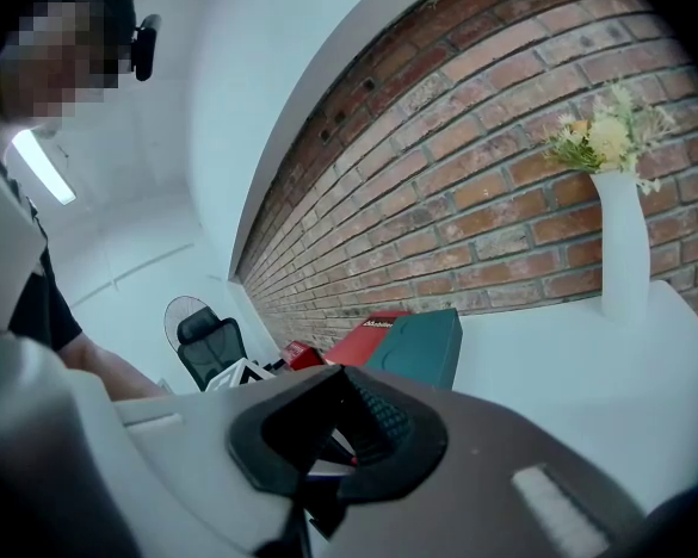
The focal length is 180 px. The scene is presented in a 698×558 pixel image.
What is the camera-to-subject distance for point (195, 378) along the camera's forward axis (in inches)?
36.87

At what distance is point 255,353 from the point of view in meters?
2.284

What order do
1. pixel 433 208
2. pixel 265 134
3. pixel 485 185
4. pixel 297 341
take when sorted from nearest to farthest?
pixel 485 185
pixel 433 208
pixel 265 134
pixel 297 341

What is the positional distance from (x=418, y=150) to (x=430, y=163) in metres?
0.040

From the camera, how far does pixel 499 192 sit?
271 millimetres

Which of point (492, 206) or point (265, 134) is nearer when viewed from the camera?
point (492, 206)

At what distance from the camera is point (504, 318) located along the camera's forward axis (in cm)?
33.4

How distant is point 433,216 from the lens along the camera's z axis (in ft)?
1.254

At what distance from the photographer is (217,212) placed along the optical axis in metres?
1.132

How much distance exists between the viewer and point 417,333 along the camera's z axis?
0.352 meters

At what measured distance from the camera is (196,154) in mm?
1066

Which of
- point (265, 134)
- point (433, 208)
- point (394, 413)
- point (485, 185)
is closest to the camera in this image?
point (394, 413)

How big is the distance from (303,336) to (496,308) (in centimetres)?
127.9

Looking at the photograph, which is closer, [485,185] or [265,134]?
[485,185]

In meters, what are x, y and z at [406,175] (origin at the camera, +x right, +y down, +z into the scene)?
(0.135, -0.242, 0.380)

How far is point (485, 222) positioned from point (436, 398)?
1.259 feet

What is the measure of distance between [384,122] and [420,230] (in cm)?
27.8

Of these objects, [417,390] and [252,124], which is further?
[252,124]

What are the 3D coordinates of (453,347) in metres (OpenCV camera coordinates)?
(0.195, 0.127, 0.297)

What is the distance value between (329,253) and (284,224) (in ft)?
1.057

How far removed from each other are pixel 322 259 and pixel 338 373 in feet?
2.177

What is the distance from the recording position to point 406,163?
36.7 cm

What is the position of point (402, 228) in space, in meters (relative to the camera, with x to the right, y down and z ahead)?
(0.139, -0.132, 0.449)
